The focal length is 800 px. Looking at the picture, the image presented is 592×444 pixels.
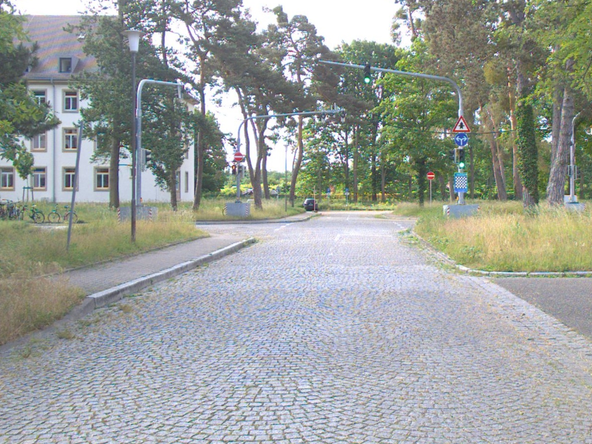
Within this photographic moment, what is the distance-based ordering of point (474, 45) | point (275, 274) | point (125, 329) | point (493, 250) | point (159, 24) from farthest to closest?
point (159, 24) > point (474, 45) > point (493, 250) > point (275, 274) > point (125, 329)

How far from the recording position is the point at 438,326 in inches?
372

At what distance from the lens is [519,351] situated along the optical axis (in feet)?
26.3

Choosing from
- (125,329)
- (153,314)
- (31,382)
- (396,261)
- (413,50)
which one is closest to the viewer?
(31,382)

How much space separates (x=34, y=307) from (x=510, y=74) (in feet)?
106

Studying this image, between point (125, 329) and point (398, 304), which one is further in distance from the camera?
point (398, 304)

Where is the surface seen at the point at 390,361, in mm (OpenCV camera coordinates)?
(873, 1231, 7373)

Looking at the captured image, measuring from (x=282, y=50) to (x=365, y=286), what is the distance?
219 ft

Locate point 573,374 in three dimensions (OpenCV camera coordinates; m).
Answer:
(2.50, 1.31, 7.03)

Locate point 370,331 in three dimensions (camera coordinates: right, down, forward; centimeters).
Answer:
(84, 118, 901)

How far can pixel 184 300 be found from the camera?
12353mm

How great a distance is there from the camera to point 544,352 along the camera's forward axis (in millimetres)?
8150

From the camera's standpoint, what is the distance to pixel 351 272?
16052 mm

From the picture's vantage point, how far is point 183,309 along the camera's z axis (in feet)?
37.3

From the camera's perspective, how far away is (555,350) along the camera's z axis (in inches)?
326

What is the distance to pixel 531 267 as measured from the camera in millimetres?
16172

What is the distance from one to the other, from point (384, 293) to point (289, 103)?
46294mm

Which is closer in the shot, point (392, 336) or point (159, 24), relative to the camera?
point (392, 336)

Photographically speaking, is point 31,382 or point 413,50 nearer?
point 31,382

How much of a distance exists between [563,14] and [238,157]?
45.8 m

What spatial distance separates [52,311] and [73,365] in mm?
2942

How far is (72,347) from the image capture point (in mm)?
8744

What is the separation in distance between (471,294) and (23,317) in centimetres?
662
